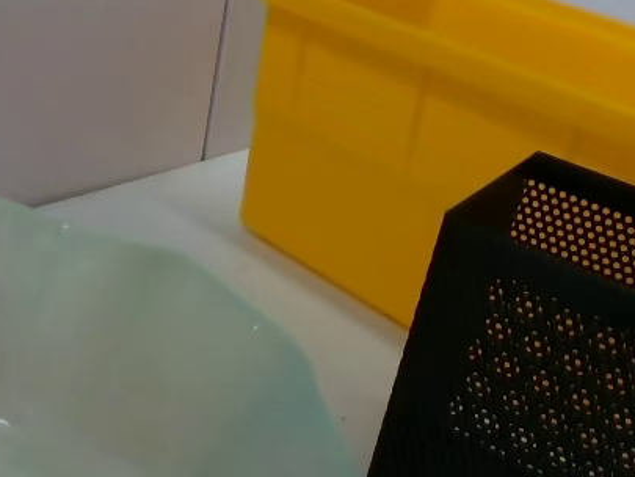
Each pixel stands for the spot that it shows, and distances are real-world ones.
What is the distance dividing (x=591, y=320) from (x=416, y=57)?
158 millimetres

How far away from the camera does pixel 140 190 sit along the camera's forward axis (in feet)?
1.555

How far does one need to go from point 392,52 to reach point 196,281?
0.127 metres

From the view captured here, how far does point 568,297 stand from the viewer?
218mm

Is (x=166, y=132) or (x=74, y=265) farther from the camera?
(x=166, y=132)

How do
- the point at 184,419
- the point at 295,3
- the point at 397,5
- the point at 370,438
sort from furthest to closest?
the point at 397,5 → the point at 295,3 → the point at 370,438 → the point at 184,419

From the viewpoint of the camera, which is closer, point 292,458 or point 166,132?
point 292,458

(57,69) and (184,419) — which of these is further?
(57,69)

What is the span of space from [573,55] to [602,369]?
0.258 metres

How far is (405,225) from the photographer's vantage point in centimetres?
38.0

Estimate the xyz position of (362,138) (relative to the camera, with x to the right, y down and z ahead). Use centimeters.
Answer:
(1.8, -4.0, 38.1)

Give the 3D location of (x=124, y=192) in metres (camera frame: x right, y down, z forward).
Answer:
(-0.095, -0.023, 0.468)

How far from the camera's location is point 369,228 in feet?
1.292

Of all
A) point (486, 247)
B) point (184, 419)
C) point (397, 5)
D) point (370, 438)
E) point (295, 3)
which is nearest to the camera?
point (486, 247)

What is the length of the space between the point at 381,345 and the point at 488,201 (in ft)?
0.472

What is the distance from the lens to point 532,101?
0.323 meters

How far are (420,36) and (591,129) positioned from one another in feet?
0.234

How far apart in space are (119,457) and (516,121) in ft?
0.563

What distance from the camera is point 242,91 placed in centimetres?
53.0

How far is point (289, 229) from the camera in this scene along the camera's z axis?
0.428 m

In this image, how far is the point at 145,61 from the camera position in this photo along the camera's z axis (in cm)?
45.7

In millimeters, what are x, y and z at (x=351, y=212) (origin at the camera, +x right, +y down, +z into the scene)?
(14, -11, 398)

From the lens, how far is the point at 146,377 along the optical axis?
28.3 cm
